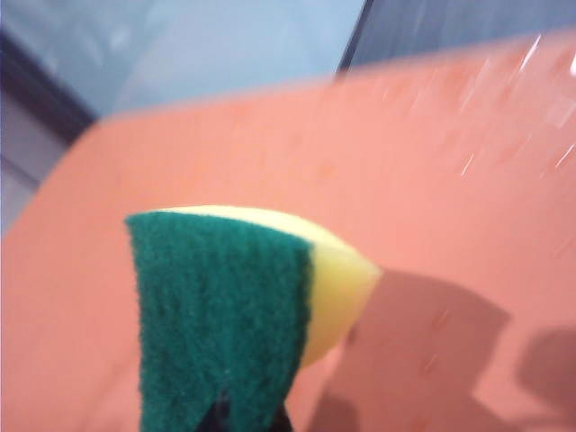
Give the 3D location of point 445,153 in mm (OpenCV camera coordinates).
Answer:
(97, -39, 262)

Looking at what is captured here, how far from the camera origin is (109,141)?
0.497m

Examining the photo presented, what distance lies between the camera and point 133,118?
1.667 ft

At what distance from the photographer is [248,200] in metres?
0.318

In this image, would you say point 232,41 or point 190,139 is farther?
point 232,41

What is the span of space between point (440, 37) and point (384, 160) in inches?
56.38

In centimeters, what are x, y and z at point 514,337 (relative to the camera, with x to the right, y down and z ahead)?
(9.8, 5.4, 18.2)

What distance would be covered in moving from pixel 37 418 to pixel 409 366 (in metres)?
0.253

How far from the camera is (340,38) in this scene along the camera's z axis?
1567 mm

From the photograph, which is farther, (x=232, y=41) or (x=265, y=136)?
(x=232, y=41)

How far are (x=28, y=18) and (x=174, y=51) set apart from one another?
27.7 cm

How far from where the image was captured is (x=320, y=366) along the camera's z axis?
213mm

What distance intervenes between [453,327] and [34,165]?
69.7cm

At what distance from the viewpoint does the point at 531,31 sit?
1.302 metres

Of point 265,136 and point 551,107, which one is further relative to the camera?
point 265,136

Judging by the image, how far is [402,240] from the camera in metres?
0.237

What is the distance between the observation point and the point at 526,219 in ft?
0.697

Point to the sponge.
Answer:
(226, 307)
